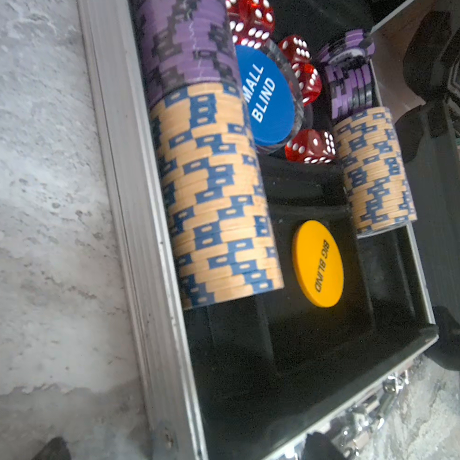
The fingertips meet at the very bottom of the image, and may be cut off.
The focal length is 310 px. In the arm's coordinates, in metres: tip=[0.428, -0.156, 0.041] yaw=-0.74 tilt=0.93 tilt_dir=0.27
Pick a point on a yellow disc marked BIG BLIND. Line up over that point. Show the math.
Yellow disc marked BIG BLIND: pixel (317, 253)
Where the gripper would land: (188, 447)
Offset right in the image ≈ 0.089 m
Offset up in the image ≈ 0.077 m
Image right, in the arm's axes = (cos(yaw), sin(yaw)) = (cos(-0.74), sin(-0.74)) = (0.738, -0.674)
Image up, in the arm's axes = (-sin(yaw), cos(yaw)) = (0.674, 0.738)
Move = offset right × image right + offset up × image up = 0.089 × (0.738, -0.674) + 0.077 × (0.674, 0.738) = (0.118, -0.003) m
New position = tip + move = (0.428, -0.156) + (0.118, -0.003) = (0.546, -0.159) m
Distance to move = √(0.118² + (-0.003)²) = 0.118 m
Lined up before moving (within 0.02 m)? 0.118 ≥ 0.02, so no
